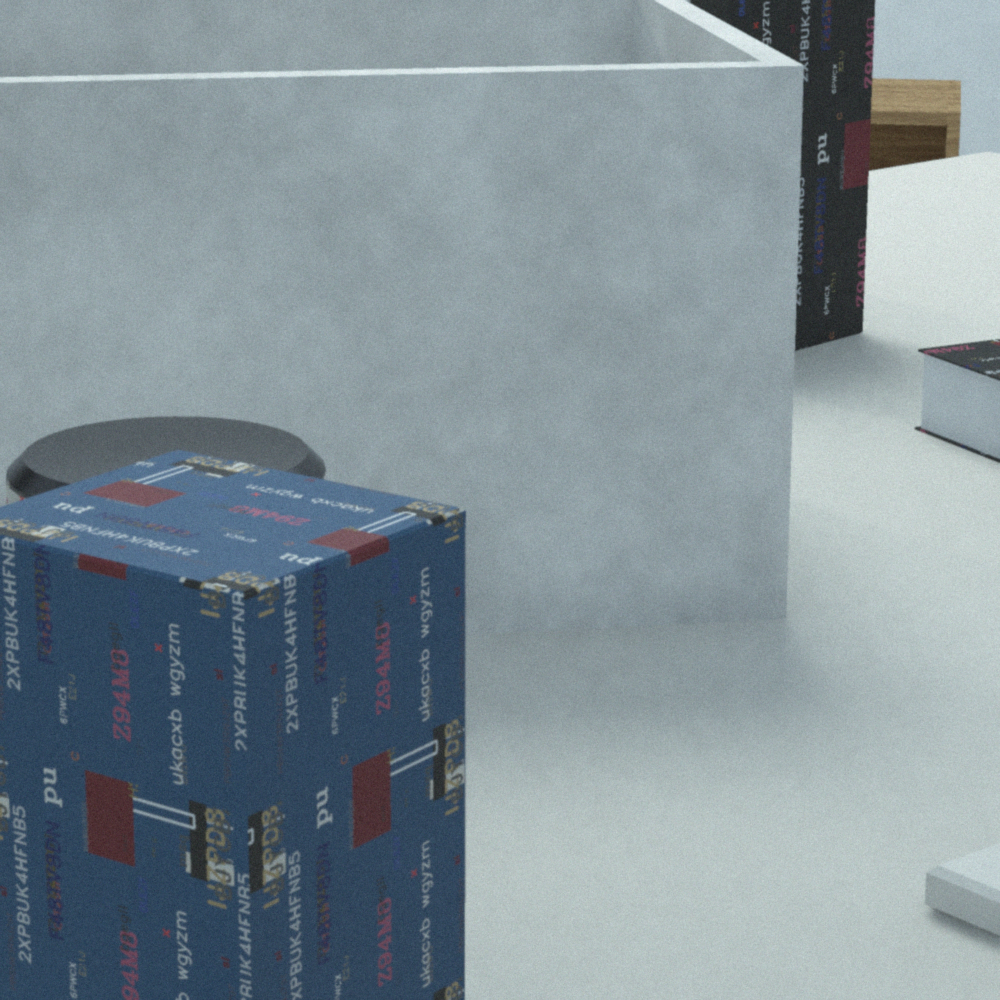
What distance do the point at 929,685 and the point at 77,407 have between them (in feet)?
0.849

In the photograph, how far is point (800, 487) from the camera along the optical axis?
1.099 meters

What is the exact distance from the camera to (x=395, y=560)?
595mm

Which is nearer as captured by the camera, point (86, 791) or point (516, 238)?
point (86, 791)

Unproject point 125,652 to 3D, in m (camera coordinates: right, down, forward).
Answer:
(-0.069, 0.028, 0.579)

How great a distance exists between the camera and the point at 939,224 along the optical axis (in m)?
1.560

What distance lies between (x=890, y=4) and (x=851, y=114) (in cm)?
269.6

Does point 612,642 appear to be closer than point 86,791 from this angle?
No

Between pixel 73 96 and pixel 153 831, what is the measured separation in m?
0.345

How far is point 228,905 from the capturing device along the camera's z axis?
0.578 m

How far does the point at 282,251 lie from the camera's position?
90.0 centimetres

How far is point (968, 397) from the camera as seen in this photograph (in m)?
1.145

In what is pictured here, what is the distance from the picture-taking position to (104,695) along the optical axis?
58.5cm

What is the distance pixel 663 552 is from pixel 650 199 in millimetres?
109

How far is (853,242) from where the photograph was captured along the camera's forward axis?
1311 mm

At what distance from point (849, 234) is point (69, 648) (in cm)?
76.8

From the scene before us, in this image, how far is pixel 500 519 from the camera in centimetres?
93.3

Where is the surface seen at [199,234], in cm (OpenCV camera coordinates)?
(-8.6, -7.6, 89.4)

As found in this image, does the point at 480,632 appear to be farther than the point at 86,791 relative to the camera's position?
Yes

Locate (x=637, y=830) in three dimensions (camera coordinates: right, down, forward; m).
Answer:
(0.035, 0.084, 0.793)

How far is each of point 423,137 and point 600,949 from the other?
275 mm
